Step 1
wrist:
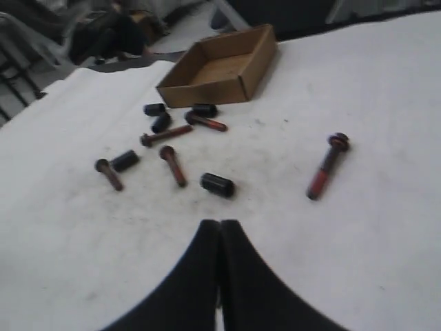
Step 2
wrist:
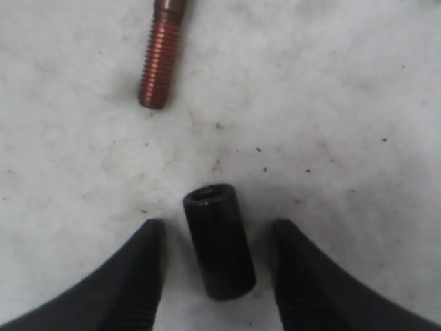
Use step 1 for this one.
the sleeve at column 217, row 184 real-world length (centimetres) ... 4
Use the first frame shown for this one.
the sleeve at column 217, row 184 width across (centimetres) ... 2
